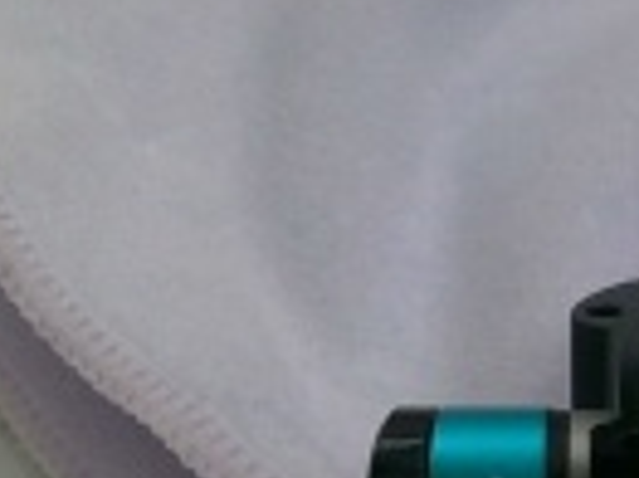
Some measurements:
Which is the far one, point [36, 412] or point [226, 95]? Point [226, 95] is farther.
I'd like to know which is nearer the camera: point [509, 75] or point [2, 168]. The closer one is point [2, 168].
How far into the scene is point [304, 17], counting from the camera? It's 8.5 inches away.
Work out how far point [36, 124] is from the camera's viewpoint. Close to 6.8 inches.
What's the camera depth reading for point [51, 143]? I'd say 6.7 inches.
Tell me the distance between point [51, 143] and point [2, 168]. It's about 0.7 inches.
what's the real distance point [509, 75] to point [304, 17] Looks like 1.6 inches.
